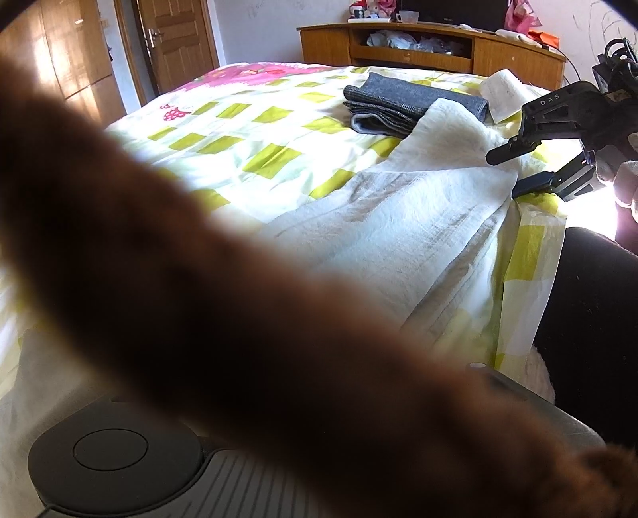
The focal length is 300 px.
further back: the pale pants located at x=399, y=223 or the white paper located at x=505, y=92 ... white paper
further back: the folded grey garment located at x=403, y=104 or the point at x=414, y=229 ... folded grey garment located at x=403, y=104
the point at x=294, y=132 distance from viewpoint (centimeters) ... 38
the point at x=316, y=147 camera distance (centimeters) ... 35
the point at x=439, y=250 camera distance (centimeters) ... 20
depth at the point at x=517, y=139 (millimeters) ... 205
